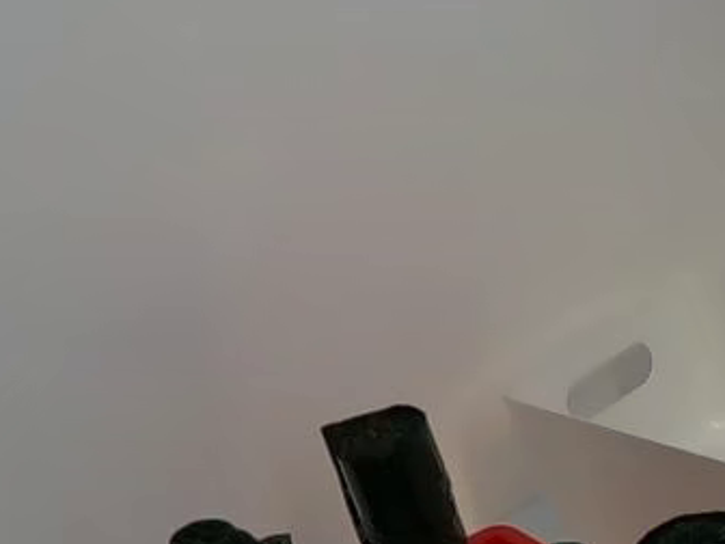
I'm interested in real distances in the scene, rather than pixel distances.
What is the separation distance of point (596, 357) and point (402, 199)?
6.55 inches

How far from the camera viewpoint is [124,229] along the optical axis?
0.439m

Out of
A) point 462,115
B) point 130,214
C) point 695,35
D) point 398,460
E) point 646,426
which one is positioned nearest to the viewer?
point 398,460

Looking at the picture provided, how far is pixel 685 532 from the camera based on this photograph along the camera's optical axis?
25.1cm

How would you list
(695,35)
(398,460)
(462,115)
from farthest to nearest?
(695,35)
(462,115)
(398,460)

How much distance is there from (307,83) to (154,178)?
0.335 ft

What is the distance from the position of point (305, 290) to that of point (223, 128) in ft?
0.336

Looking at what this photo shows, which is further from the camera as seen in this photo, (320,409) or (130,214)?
(320,409)

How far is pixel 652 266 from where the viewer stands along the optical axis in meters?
0.620

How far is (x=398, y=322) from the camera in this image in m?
0.523

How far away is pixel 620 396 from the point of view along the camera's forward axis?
22.22 inches

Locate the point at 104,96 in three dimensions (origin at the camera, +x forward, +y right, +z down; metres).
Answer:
(0.428, -0.130, -0.088)

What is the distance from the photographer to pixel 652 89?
59.9 centimetres

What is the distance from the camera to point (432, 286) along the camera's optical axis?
53.2 centimetres

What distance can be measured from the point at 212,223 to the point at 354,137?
99 millimetres

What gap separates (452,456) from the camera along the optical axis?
0.554 m

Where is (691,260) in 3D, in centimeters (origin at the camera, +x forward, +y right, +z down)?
(63.8, 24.5, -0.8)

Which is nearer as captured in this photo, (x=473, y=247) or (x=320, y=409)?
(x=320, y=409)

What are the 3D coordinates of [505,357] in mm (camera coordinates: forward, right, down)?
(565, 95, 57)

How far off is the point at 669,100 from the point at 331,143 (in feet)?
0.877

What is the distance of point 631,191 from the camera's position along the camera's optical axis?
23.67 inches

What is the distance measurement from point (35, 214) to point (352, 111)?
18.5cm

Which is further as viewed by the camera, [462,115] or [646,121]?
[646,121]
